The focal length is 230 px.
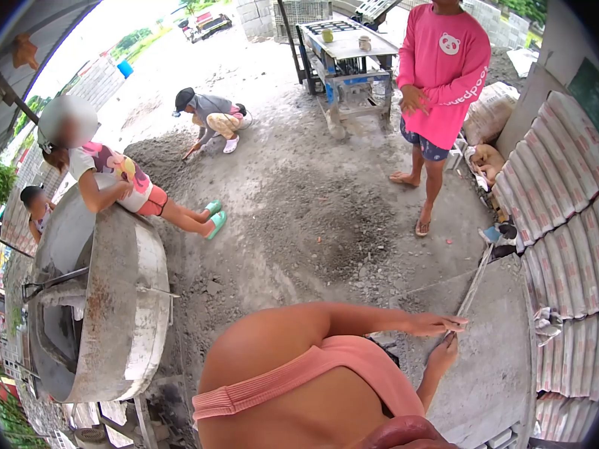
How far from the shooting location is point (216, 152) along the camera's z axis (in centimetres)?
214.6

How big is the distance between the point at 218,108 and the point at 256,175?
2.417 ft

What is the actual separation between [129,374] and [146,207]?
0.86m

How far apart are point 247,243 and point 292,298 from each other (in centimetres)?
50.8

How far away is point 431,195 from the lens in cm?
124.7

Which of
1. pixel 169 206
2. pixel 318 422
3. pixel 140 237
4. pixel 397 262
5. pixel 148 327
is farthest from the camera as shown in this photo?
pixel 397 262

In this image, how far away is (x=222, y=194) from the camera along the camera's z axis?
1872mm

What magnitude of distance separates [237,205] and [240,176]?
11.11 inches

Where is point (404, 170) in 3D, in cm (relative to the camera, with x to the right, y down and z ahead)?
(80.2, -42.0, 160.6)

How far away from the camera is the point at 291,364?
0.581 feet

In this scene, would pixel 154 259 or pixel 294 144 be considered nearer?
pixel 154 259

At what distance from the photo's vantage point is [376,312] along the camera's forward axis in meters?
0.43

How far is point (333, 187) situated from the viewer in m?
1.65

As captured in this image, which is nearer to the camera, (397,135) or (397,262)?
(397,262)

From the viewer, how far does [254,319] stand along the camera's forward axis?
22.4 centimetres

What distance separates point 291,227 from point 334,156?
0.71 meters

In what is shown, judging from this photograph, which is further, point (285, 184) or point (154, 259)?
point (285, 184)

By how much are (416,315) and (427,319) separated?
3.0 centimetres

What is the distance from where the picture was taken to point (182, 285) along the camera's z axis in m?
1.55

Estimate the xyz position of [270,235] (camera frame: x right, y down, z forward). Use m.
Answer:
(-0.203, 0.073, 1.578)

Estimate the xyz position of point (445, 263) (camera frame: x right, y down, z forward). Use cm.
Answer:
(98.4, 24.7, 130.3)

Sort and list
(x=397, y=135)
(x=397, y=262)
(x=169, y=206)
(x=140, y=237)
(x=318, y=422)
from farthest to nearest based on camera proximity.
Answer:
(x=397, y=135)
(x=397, y=262)
(x=169, y=206)
(x=140, y=237)
(x=318, y=422)

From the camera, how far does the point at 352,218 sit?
4.900 ft
